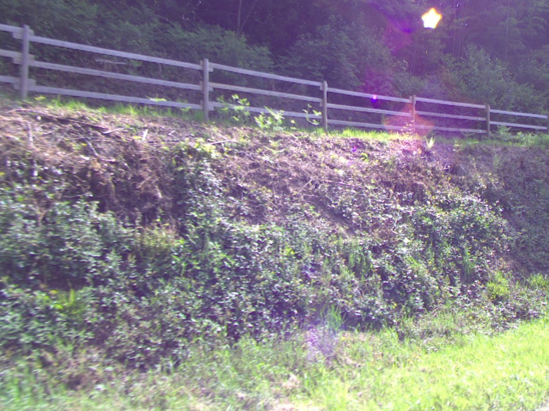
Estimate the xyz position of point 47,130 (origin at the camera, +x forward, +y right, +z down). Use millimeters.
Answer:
(6058, -2669, -863)

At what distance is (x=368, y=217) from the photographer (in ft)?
25.1

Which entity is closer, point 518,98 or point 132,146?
point 132,146

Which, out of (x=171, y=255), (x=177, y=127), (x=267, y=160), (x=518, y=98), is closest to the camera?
(x=171, y=255)

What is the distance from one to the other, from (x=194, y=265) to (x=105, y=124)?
2293 millimetres

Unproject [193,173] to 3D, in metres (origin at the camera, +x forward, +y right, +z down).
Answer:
(6.38, -1.03, -0.40)

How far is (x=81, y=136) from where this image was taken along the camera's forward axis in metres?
6.18

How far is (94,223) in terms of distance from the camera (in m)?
5.43

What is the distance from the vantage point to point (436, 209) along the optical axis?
839cm

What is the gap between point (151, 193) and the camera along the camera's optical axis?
5.96 metres

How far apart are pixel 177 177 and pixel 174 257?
118 centimetres

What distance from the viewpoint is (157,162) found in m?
6.19

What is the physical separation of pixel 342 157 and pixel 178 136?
3429mm

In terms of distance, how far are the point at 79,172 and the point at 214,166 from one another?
5.80ft

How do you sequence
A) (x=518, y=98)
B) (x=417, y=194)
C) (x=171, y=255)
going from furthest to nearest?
(x=518, y=98) > (x=417, y=194) > (x=171, y=255)

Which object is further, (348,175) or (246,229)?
(348,175)

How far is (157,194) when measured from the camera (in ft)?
19.6

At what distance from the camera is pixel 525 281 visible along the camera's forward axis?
8088 mm

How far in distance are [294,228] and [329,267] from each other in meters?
0.73

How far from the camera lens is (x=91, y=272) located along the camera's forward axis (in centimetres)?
507

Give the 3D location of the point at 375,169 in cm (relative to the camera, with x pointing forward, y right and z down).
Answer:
(883, 189, -65)

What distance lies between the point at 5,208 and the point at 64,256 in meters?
0.70

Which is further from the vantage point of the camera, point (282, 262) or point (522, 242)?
point (522, 242)
